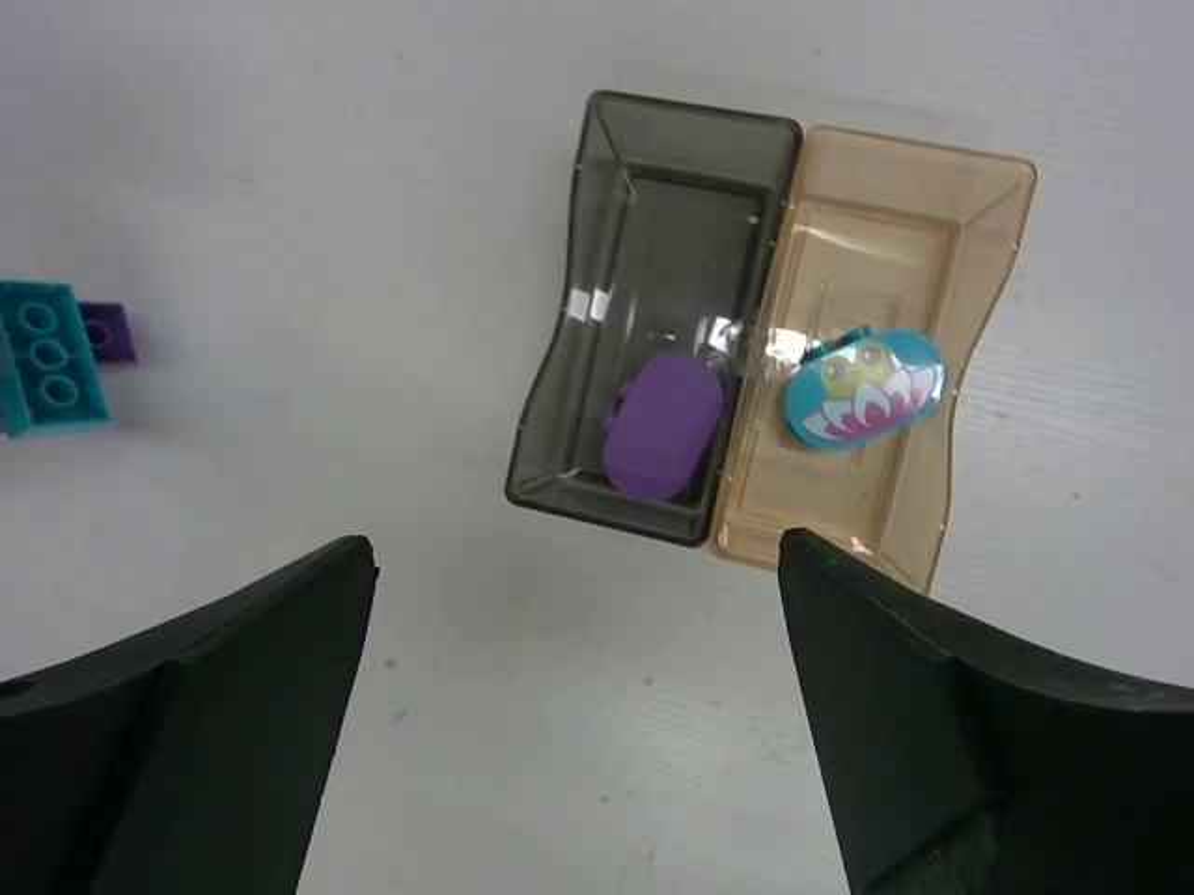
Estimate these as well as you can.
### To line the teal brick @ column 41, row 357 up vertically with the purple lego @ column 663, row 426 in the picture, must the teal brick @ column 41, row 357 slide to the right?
Yes

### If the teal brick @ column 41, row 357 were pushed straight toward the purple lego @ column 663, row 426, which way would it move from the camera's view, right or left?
Right

